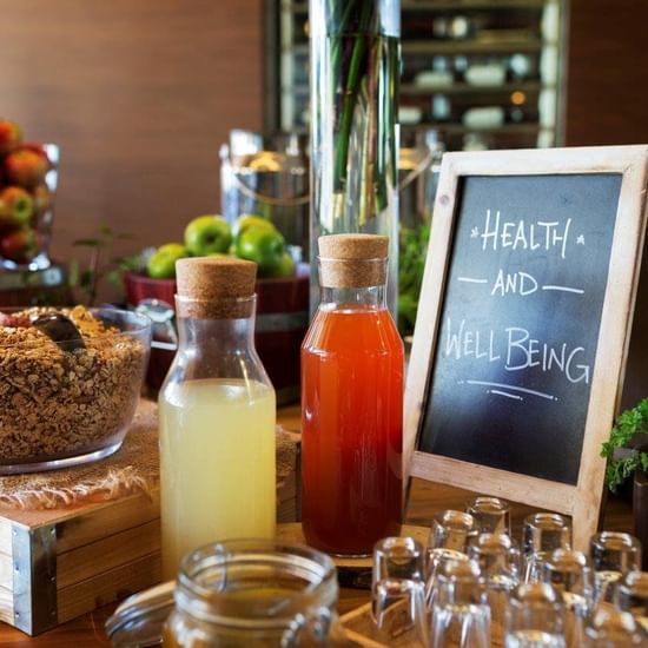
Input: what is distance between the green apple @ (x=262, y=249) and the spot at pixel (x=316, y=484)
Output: 0.74 meters
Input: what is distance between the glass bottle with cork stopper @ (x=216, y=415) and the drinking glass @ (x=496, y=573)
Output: 0.27 meters
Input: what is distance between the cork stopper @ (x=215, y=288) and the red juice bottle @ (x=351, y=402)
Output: 0.16 meters
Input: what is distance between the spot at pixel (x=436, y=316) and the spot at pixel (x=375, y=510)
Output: 0.26 meters
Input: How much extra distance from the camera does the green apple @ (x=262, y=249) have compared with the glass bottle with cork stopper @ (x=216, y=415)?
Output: 0.77 meters
